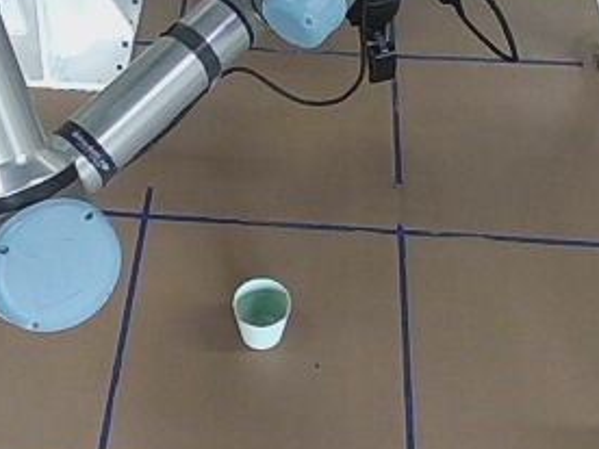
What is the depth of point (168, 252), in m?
1.22
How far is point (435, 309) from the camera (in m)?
1.16
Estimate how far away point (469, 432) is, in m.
1.05
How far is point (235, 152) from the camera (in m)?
1.34
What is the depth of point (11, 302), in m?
0.65
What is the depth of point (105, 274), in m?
0.69
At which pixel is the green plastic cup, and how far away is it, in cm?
(261, 304), 112.5 cm
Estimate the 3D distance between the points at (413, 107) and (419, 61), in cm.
12.0
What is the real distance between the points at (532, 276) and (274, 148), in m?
0.46
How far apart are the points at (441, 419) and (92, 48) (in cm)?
88.8
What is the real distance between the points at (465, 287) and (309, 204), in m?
0.27
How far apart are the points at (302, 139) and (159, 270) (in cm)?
34.7
